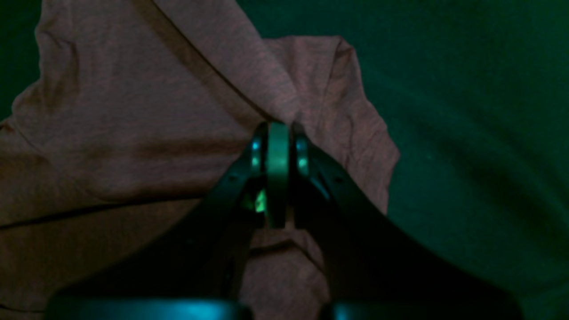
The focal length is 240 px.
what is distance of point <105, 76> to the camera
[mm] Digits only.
133
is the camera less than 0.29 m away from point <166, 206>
yes
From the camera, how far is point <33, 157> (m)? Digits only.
0.129
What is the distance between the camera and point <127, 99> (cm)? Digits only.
13.4
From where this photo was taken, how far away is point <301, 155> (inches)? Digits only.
3.7
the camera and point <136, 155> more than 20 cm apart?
no
